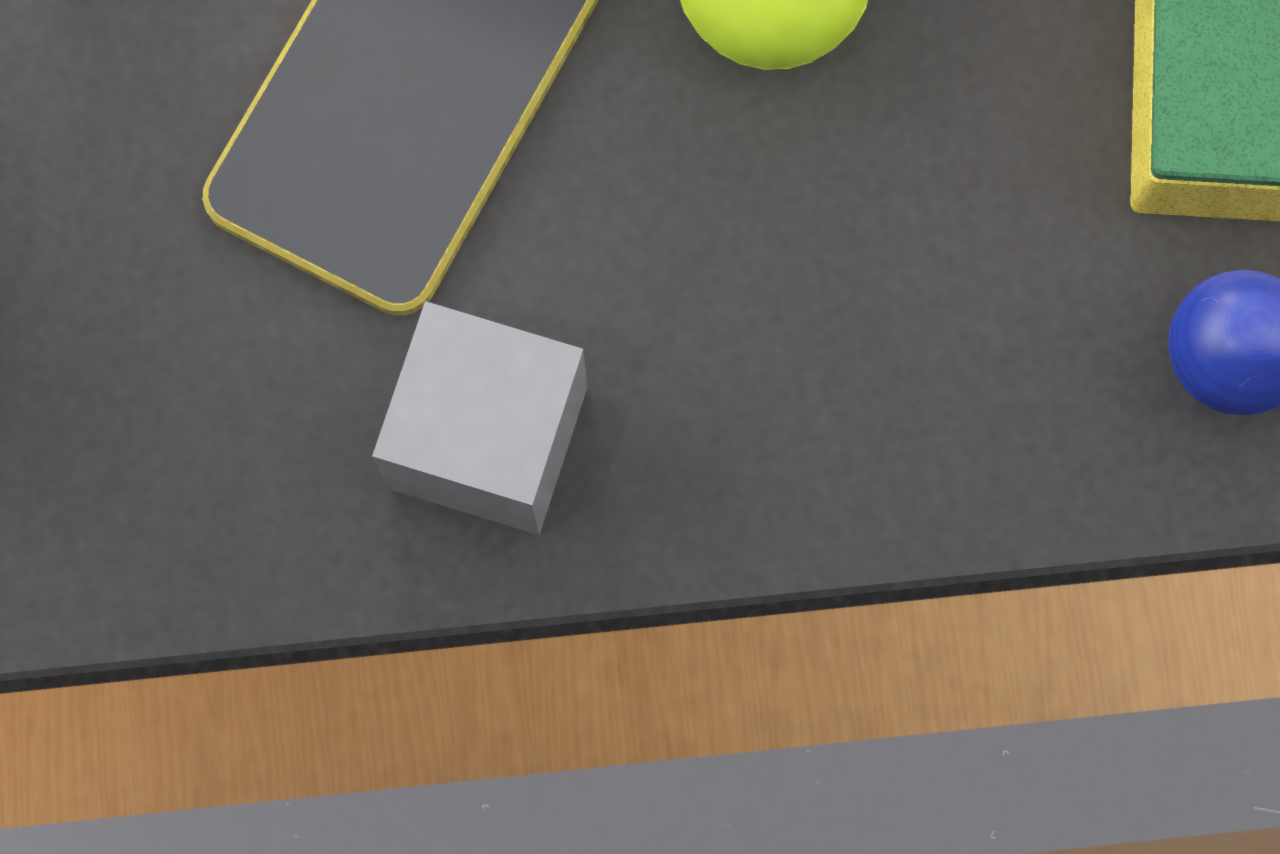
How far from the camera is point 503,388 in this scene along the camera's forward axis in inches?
29.12

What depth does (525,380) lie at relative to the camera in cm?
74.0

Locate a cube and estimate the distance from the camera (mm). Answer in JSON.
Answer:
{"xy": [481, 417], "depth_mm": 738}

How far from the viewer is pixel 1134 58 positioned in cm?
80.7

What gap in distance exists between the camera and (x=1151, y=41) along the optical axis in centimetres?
77.8

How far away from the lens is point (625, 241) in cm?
79.8

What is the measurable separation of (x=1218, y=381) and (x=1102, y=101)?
10.6cm

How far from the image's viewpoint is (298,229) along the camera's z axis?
31.15 inches

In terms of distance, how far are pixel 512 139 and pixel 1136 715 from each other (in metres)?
0.427

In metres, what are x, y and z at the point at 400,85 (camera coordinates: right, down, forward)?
(-0.074, -0.105, 0.801)

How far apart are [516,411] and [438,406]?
0.87 inches

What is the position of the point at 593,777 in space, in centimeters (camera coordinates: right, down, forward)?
(-0.7, 5.5, 40.7)

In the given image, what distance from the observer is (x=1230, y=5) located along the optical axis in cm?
77.2

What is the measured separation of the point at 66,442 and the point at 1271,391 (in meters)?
0.357

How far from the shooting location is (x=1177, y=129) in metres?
0.763
